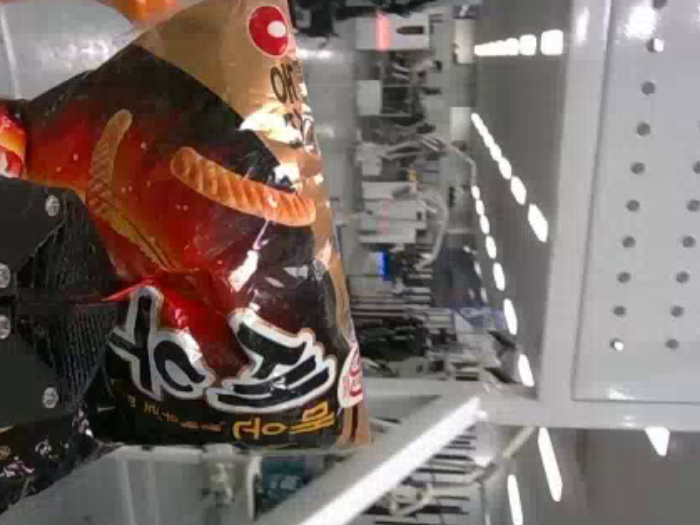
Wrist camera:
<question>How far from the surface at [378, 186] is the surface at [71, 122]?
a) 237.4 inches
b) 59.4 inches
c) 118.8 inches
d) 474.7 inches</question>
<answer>a</answer>
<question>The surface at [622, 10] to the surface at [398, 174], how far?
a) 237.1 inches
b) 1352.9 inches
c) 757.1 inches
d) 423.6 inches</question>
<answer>a</answer>
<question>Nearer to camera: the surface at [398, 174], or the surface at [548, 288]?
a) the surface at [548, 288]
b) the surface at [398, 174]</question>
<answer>a</answer>
